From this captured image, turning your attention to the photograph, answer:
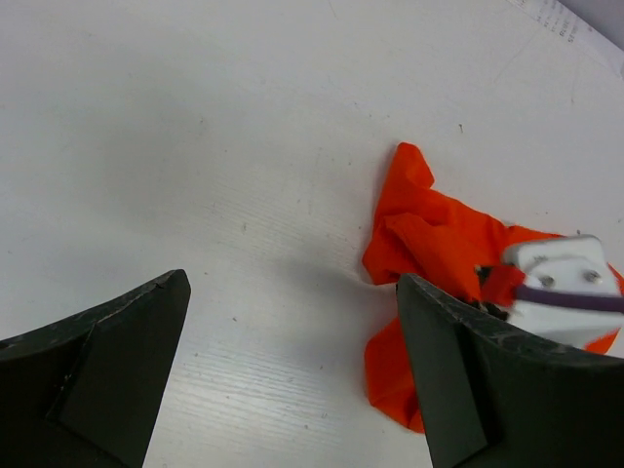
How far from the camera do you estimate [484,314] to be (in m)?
0.096

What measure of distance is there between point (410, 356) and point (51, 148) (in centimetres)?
31.0

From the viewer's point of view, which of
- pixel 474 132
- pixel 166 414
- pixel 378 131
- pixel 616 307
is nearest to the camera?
pixel 616 307

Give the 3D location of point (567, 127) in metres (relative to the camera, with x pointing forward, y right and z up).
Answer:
(0.465, 0.324, 0.136)

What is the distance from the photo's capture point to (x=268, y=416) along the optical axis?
13.56 inches

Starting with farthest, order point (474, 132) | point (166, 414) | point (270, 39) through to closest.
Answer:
1. point (474, 132)
2. point (270, 39)
3. point (166, 414)

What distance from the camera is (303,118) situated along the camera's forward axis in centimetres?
36.2

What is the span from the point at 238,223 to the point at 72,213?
13.2cm

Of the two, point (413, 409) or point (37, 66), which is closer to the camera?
point (37, 66)

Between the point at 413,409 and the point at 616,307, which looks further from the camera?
the point at 413,409

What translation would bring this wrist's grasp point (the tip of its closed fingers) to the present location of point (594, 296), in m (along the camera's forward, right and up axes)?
(0.033, 0.145, -0.012)

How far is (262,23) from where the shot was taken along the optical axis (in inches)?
13.89

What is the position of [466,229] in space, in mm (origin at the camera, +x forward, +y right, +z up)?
(399, 169, 8)

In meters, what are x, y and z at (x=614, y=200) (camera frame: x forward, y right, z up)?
(0.486, 0.398, 0.048)

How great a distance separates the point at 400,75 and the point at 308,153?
5.29 inches

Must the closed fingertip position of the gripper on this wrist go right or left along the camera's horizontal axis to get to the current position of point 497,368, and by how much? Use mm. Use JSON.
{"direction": "right", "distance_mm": 42}

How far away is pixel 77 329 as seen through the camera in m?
0.088

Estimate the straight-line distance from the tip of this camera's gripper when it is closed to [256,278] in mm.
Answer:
200

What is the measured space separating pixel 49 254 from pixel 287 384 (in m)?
0.227

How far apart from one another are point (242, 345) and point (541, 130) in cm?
42.1

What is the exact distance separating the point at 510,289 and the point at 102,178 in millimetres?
302

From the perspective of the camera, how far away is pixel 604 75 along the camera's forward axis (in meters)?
0.487

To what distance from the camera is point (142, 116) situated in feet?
1.048

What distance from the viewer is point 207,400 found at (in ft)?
1.079

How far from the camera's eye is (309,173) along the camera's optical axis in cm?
36.3

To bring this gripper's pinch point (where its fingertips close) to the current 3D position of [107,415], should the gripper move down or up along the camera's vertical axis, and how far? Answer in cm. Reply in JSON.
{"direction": "down", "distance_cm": 2.7}

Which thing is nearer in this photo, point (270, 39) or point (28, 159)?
point (28, 159)
